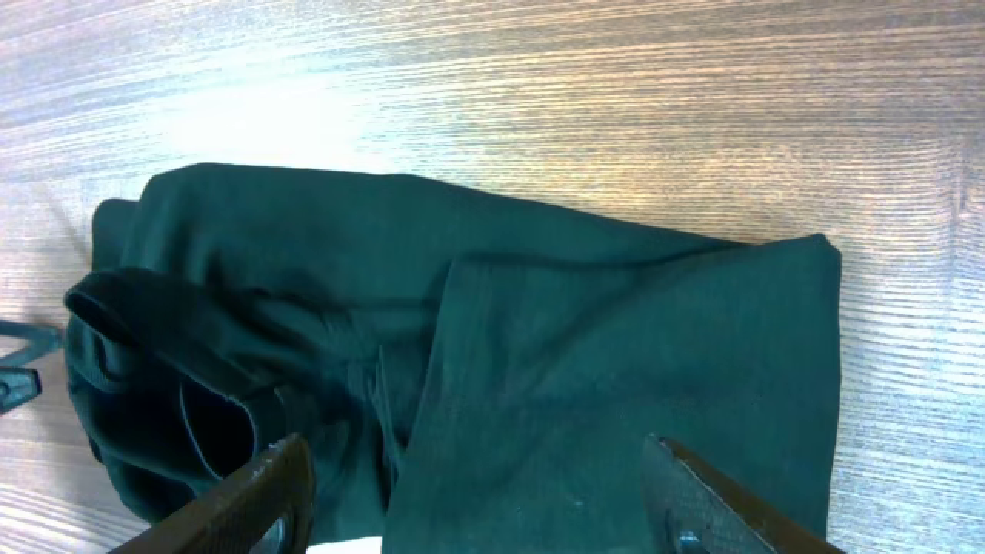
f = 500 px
Where is the dark cloth at (x=473, y=333) left-right relative to the gripper fingers, and how far (centimetres)? -> 0.7 left
Approach-axis distance from fingertips to the dark cloth at (x=473, y=333), please. (in centimetres) Digits only. -> 12.2
